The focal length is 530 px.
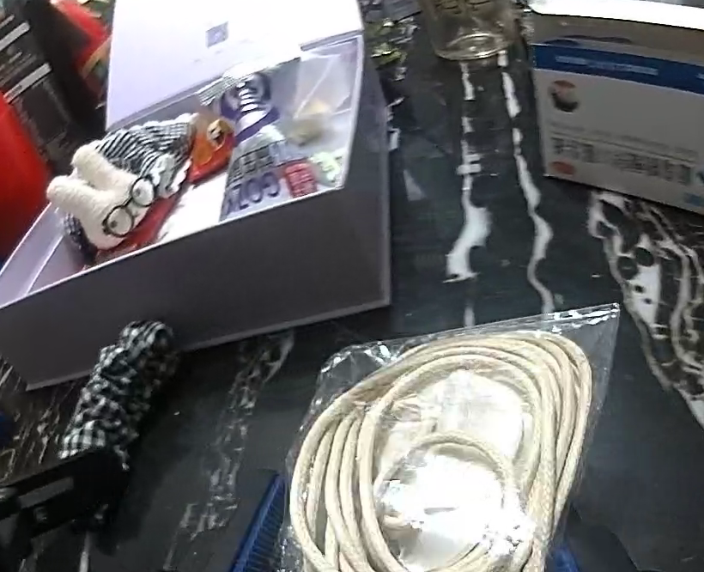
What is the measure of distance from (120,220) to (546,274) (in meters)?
0.247

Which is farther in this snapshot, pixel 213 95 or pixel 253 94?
pixel 213 95

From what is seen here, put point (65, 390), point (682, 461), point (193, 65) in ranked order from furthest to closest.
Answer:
1. point (193, 65)
2. point (65, 390)
3. point (682, 461)

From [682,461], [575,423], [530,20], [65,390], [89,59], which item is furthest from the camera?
[89,59]

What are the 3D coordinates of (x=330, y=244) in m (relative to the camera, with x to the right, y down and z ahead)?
(-0.008, -0.016, 0.200)

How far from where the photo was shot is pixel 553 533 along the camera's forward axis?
8.2 cm

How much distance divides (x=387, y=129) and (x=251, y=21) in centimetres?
14.8

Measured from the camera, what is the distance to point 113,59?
0.409 metres

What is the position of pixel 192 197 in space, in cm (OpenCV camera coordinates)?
(-11.3, -6.3, 36.0)

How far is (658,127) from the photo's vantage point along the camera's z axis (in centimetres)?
18.8

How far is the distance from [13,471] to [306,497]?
214 mm

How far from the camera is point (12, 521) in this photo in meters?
0.107

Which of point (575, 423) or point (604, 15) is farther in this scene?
point (604, 15)

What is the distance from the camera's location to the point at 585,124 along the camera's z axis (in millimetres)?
213

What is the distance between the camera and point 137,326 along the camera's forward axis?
219mm

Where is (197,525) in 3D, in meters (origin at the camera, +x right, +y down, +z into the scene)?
(-0.057, 0.083, 0.169)

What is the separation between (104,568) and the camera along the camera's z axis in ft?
0.545

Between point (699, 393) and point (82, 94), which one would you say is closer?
point (699, 393)

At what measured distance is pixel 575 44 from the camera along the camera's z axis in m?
0.192

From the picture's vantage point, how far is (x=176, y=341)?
224mm

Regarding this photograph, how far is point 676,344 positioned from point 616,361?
0.024 meters

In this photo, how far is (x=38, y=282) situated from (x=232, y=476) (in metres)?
0.205

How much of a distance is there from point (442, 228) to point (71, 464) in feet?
0.609
